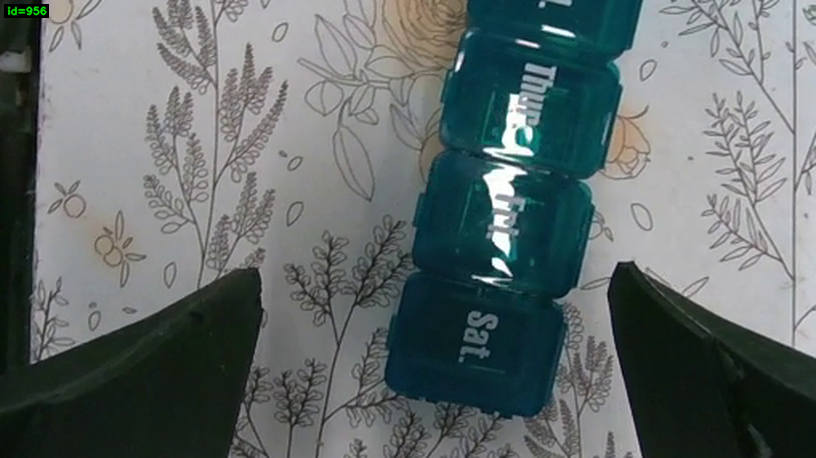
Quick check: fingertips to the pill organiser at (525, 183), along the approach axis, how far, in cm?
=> 1.5 centimetres
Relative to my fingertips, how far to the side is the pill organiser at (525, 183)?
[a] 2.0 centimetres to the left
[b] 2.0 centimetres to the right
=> b
